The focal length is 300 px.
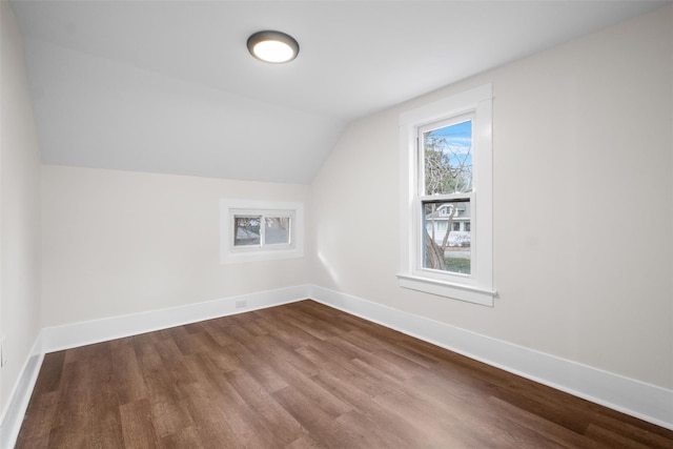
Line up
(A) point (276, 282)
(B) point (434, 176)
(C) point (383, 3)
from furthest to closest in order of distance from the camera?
(A) point (276, 282), (B) point (434, 176), (C) point (383, 3)

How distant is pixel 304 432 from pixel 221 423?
1.72 feet

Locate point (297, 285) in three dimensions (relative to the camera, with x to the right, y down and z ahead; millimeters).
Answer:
(-592, 916, 4480)

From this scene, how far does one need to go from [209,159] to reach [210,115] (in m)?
0.59

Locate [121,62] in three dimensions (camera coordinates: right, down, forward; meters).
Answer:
(-1.70, -1.28, 2.35)

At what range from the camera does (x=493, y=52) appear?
7.35 feet

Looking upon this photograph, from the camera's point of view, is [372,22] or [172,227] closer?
[372,22]

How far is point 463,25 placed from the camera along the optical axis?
6.32 feet

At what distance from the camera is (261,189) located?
412 cm

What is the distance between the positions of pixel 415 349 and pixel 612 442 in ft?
4.58

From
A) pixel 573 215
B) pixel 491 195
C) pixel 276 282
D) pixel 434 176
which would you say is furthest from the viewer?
pixel 276 282

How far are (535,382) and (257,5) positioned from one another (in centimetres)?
319

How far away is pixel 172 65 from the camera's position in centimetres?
240

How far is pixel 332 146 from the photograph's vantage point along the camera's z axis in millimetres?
4133

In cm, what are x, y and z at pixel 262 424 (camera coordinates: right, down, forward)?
(-45, 121, 181)

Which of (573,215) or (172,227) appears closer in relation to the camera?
(573,215)

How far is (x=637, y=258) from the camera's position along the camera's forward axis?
1872 mm

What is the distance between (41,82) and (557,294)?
166 inches

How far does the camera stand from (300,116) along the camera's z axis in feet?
11.5

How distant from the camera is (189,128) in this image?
10.2 ft

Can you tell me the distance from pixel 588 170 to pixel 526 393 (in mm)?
1608

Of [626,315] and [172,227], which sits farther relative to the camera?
[172,227]

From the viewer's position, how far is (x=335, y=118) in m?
3.72
